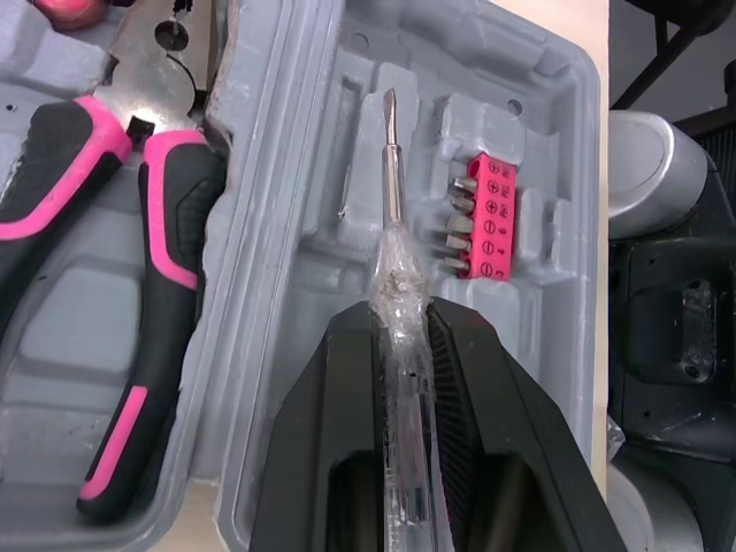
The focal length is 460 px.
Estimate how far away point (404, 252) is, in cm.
10.1
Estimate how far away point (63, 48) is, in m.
0.122
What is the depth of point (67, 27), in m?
0.128
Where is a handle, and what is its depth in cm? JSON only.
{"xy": [182, 173], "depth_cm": 12.0}
